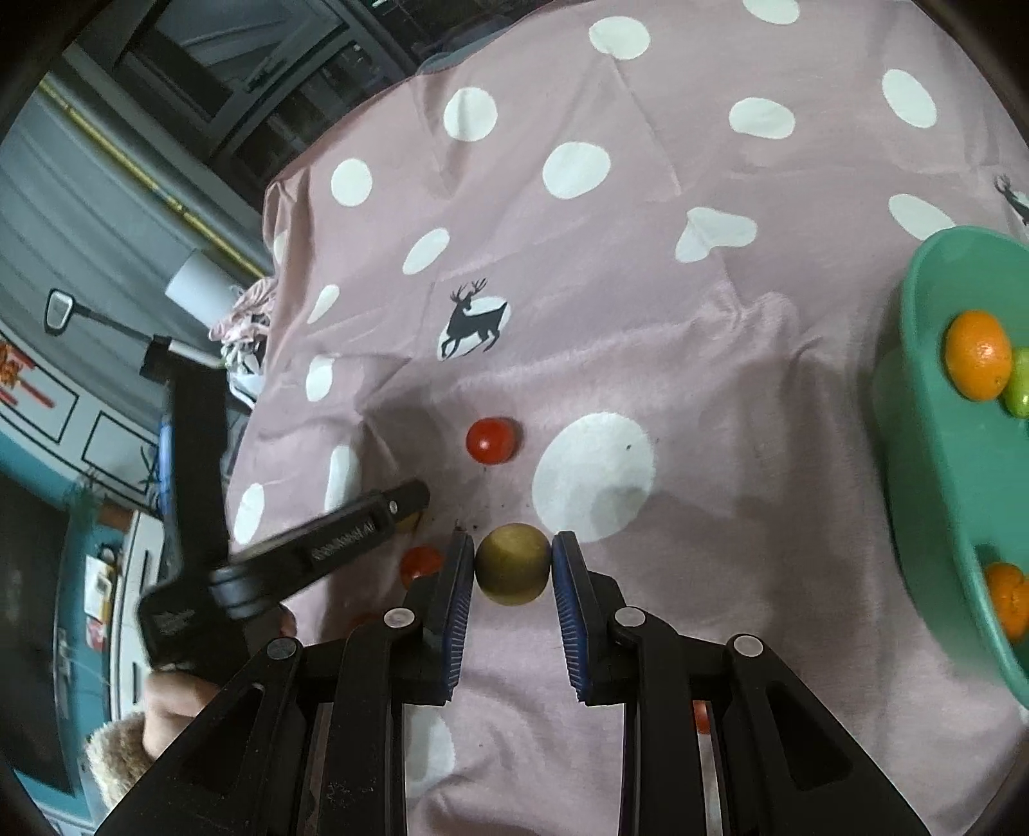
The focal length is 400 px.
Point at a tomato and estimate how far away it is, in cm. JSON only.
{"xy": [491, 442], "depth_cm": 22.2}
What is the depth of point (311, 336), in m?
0.467
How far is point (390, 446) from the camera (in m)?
0.271
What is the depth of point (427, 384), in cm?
25.5
